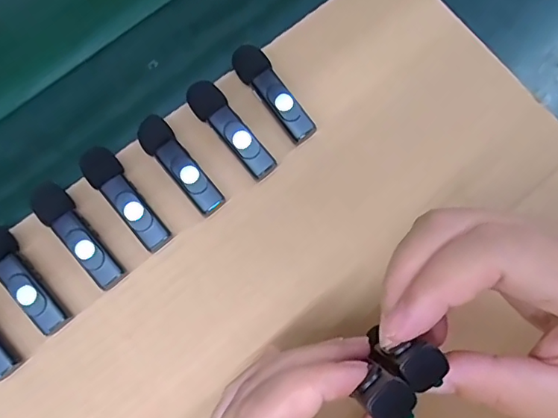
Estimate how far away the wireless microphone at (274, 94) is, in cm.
29.2
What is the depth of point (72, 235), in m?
0.263
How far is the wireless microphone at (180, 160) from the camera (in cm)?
28.0
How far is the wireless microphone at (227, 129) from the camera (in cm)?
28.6
